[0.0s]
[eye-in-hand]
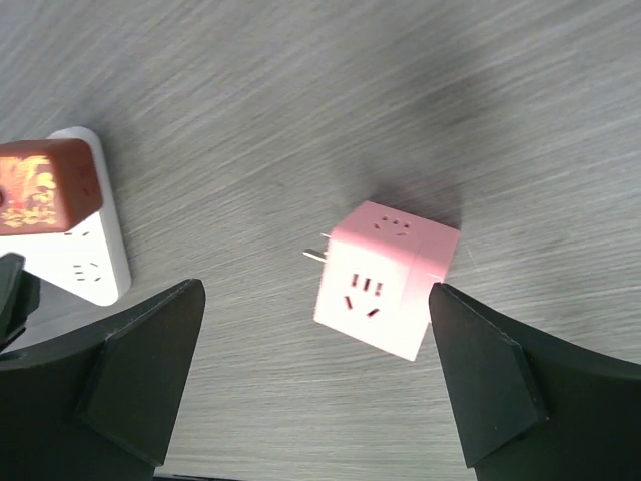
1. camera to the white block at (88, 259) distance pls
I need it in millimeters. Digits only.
329
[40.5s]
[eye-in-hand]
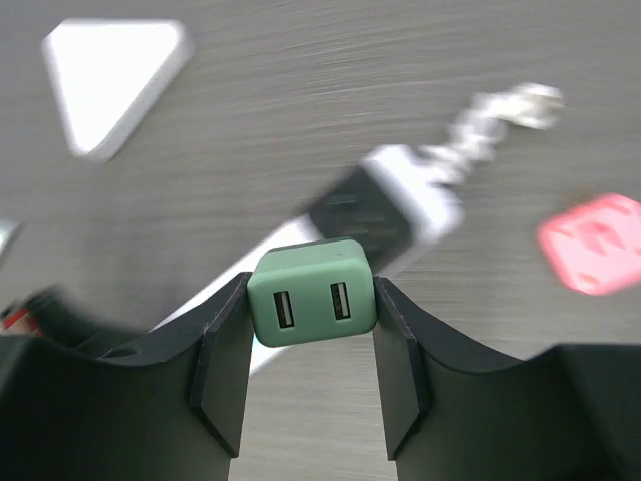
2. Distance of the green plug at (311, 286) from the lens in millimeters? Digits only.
123
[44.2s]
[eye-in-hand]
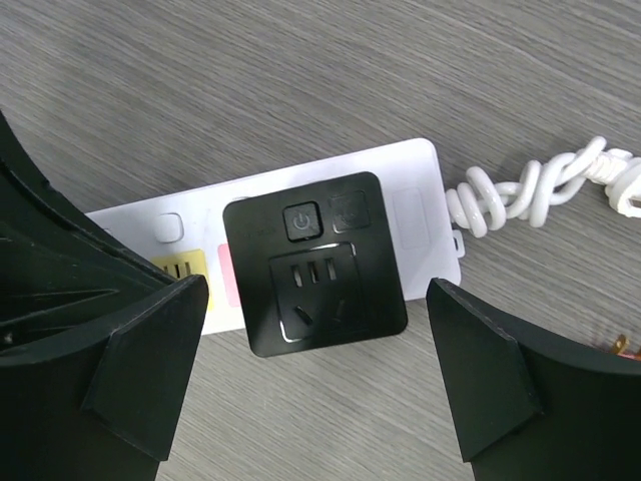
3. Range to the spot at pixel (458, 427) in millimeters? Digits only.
115
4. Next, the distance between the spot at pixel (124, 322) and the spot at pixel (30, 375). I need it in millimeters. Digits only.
33
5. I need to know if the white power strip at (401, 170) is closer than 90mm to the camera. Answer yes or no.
No
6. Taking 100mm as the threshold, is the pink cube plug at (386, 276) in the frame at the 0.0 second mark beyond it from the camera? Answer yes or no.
Yes
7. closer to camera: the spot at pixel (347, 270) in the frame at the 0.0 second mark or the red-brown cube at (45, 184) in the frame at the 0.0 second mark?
spot at pixel (347, 270) in the frame at the 0.0 second mark
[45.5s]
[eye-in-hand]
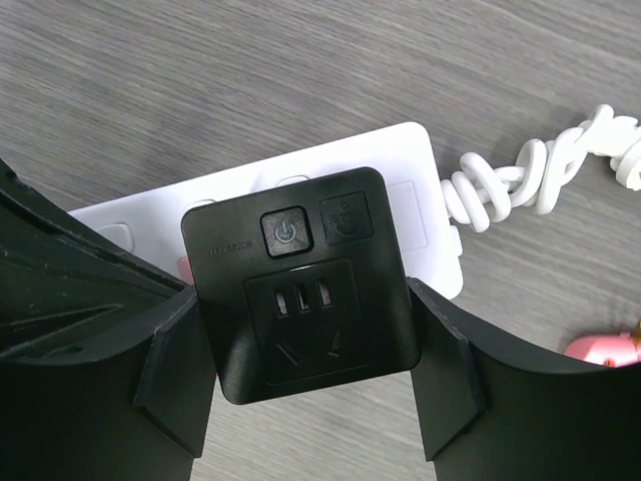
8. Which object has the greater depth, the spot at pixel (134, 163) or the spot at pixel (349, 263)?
spot at pixel (134, 163)
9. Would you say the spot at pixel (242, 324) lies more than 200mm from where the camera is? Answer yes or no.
No
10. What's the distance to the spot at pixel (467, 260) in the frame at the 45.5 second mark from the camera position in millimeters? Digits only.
194
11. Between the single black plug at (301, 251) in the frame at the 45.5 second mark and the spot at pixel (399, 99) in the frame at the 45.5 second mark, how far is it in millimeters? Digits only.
121
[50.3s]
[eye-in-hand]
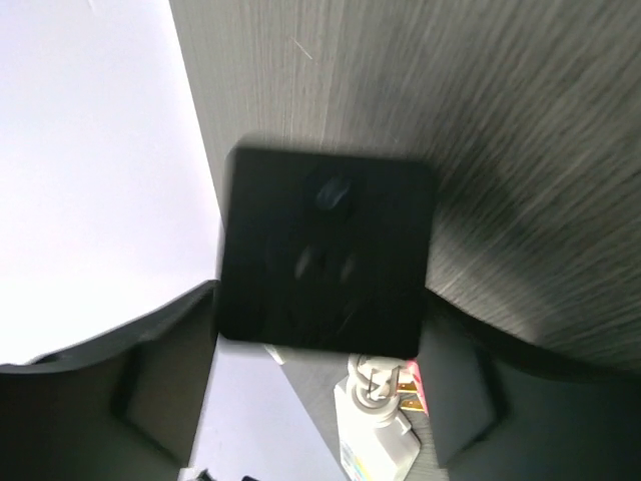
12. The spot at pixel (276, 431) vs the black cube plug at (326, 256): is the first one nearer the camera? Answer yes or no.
No
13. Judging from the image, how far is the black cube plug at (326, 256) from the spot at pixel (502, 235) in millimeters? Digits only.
61
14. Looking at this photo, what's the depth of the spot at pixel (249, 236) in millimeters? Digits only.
114
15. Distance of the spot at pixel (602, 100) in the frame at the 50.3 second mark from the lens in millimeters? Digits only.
85
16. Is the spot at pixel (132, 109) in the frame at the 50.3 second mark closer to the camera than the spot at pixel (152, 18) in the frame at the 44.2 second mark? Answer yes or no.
No
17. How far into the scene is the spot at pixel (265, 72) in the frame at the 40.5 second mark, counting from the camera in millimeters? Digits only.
381
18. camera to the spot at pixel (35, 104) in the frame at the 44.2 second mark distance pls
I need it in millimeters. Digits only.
256
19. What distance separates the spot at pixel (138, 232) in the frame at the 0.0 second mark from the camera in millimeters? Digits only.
343
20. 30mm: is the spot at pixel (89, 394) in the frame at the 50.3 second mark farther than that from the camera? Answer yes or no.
Yes
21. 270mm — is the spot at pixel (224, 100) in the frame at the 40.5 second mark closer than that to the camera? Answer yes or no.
No
